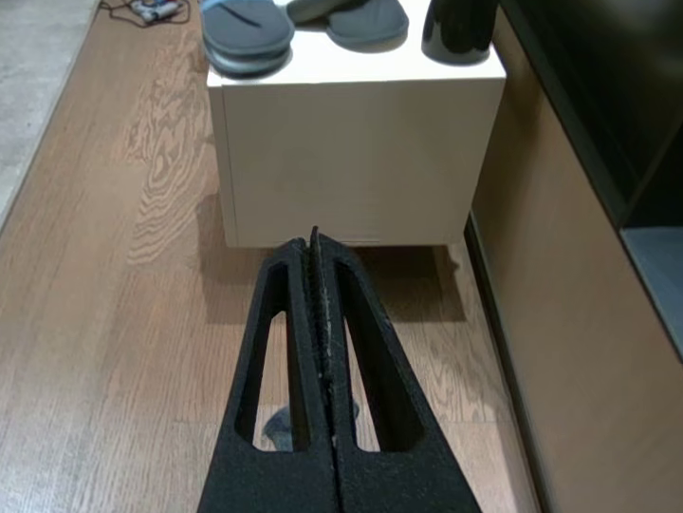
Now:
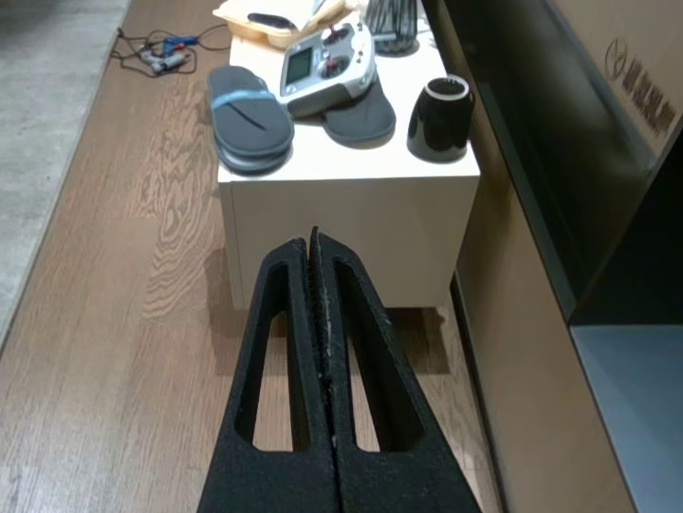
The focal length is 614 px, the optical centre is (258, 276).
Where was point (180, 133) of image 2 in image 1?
[172, 81]
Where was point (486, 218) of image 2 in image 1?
[508, 142]
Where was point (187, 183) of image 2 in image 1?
[178, 129]
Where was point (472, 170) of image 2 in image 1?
[497, 72]
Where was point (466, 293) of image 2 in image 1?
[483, 232]
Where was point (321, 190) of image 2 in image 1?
[323, 97]
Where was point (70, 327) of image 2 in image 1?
[48, 274]
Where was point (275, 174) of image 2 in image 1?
[272, 77]
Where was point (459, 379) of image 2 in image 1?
[476, 327]
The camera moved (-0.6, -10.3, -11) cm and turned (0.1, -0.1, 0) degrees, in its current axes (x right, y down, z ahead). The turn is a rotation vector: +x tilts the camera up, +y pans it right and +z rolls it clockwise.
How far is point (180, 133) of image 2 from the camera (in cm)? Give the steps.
Match in image 1: (172, 81)
Lens distortion: small
With the camera's turn undone = (172, 81) rotated by (-0.1, 0.1, 0) degrees = (173, 82)
Parallax in y = 82 - 133 = -51 px
Pixels from centre = 82 - 276 = -194 px
Depth = (focal length * move down - pixels from centre * move ahead) / parallax = (614 * (-10.3) - (-194) * (-11)) / (-51) = (-6324.2 - 2134) / (-51) = -8458.2 / (-51) = 165.8 cm
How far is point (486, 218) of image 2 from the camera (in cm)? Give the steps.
Match in image 1: (508, 142)
Lens distortion: small
With the camera's turn undone = (508, 142) rotated by (-0.1, 0.1, 0) degrees = (509, 143)
Parallax in y = 143 - 218 = -75 px
Pixels from centre = 143 - 276 = -133 px
Depth = (focal length * move down - pixels from centre * move ahead) / parallax = (614 * (-10.3) - (-133) * (-11)) / (-75) = (-6324.2 - 1463) / (-75) = -7787.2 / (-75) = 103.8 cm
